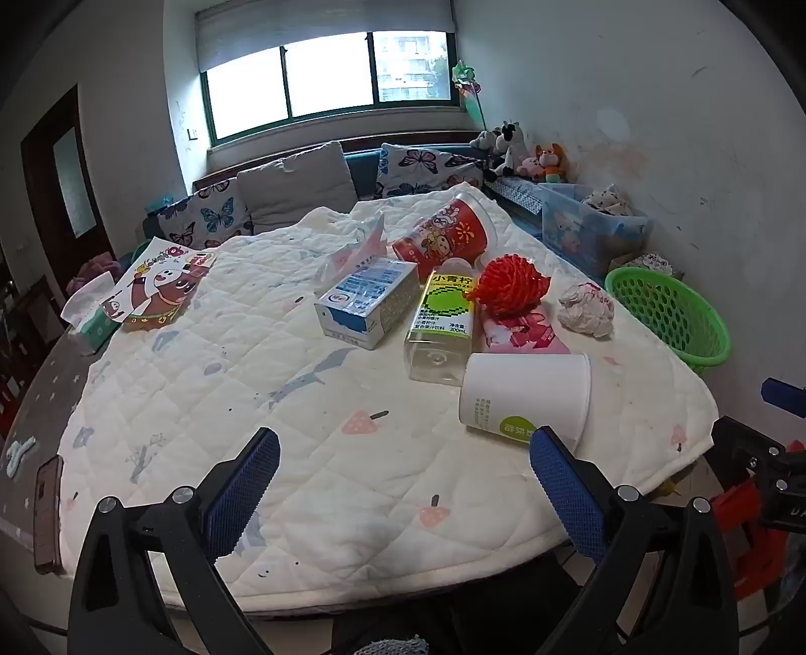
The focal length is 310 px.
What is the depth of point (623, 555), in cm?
4.1
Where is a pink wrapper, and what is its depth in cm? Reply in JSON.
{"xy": [524, 333], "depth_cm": 25.4}
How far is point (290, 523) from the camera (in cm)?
17.2
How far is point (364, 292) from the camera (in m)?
0.30
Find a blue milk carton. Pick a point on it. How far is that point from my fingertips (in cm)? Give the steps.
Where the fingertips would meet: at (401, 424), depth ≈ 13.1 cm
Blue milk carton: at (368, 303), depth ≈ 28.8 cm
Ahead = object depth - fingertip depth = 28.8 - 13.1 = 15.7 cm
Right of the fingertips ≈ -3.1 cm
Down from the fingertips ≈ -7.2 cm
Distance = sqrt(ahead^2 + right^2 + down^2) = sqrt(15.7^2 + (-3.1)^2 + (-7.2)^2) = 17.5 cm
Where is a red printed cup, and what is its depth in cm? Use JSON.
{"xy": [449, 232], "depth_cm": 34.6}
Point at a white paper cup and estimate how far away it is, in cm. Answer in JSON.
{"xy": [524, 398], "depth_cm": 17.6}
